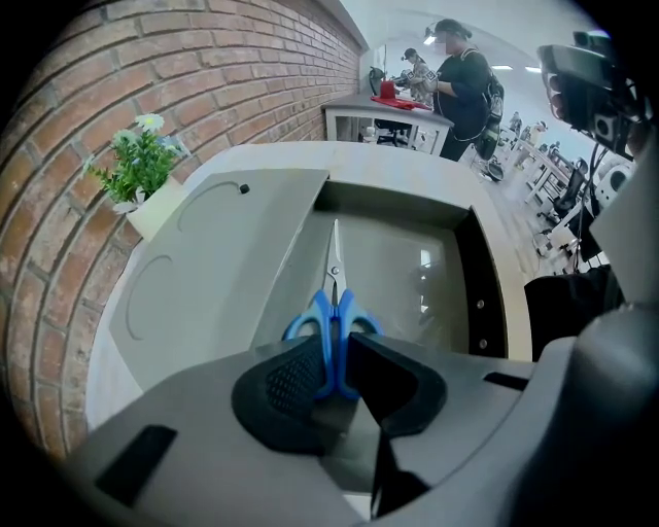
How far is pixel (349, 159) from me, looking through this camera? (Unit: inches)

10.1 in.

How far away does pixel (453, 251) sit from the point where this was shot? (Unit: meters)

0.143 m.

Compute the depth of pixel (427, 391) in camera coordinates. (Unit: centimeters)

4.1 cm.

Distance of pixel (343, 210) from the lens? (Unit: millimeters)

174 mm.

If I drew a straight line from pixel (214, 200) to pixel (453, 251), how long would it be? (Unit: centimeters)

26.5 cm.

